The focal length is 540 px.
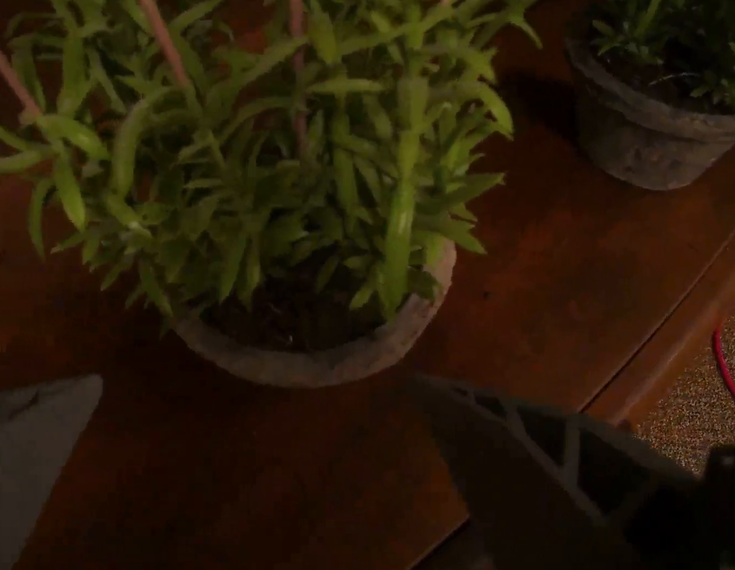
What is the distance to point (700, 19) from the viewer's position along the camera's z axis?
0.19 meters

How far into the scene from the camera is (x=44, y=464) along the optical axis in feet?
0.28

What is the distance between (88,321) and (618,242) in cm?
23.8

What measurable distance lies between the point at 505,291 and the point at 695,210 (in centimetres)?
10.9

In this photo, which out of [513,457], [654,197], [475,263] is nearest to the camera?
[513,457]

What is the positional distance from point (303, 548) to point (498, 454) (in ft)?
0.37

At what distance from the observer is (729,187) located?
270mm

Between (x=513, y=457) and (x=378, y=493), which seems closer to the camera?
(x=513, y=457)

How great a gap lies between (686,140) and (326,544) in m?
0.21

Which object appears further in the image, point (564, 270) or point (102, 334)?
point (564, 270)

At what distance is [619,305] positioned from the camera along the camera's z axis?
0.23 m

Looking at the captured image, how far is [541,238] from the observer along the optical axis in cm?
24.9

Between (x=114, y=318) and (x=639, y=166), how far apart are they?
24.5 centimetres

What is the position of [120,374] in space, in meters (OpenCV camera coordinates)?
(-0.099, 0.039, 0.205)

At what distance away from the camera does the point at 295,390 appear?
20.7 cm

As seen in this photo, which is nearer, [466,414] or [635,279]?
[466,414]

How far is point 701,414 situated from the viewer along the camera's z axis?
39.77 inches

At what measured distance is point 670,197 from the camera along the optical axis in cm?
26.5

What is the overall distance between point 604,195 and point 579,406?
0.11 m

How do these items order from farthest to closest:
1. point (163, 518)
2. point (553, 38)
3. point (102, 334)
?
point (553, 38) > point (102, 334) > point (163, 518)

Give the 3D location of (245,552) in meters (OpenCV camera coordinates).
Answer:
(-0.039, 0.092, 0.177)

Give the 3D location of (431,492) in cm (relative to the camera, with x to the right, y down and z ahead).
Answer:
(2.3, 7.2, 19.2)

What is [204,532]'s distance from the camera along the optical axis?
0.587ft
